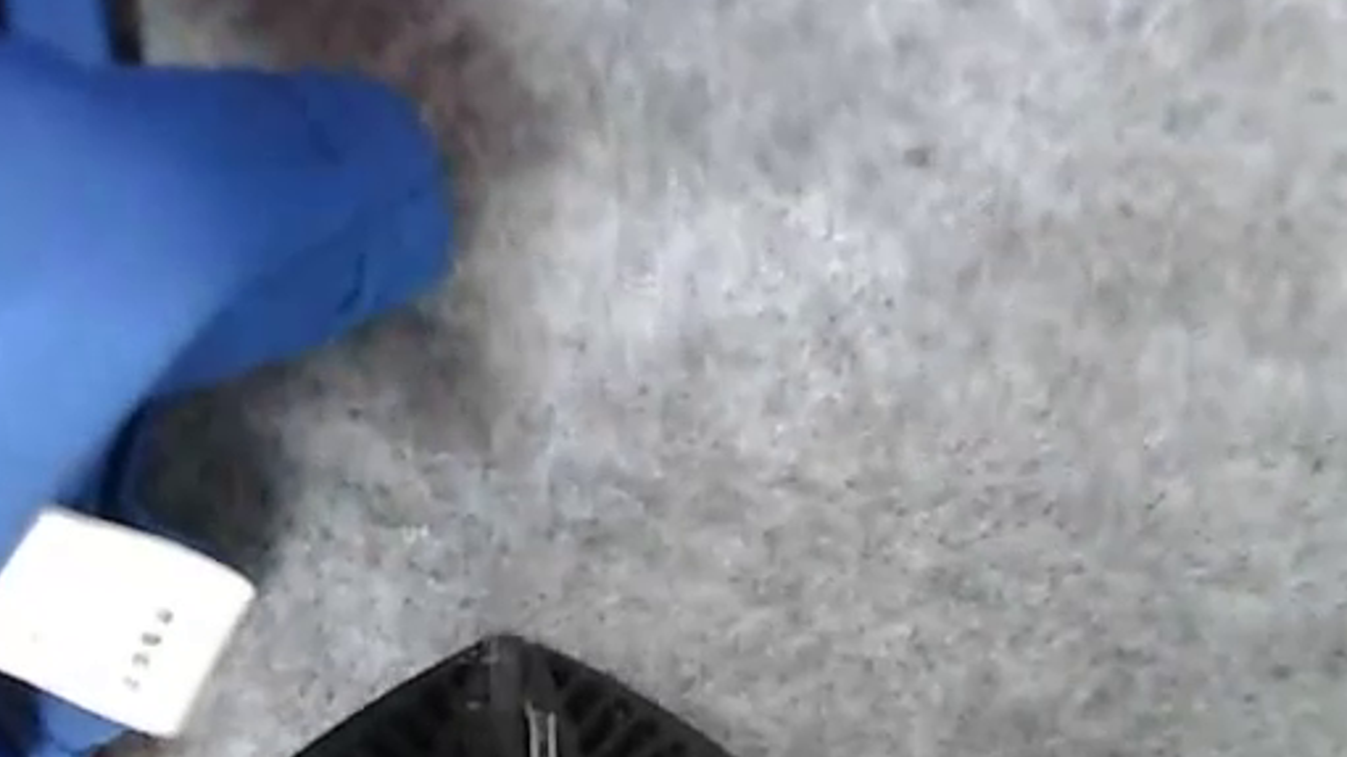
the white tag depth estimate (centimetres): 8
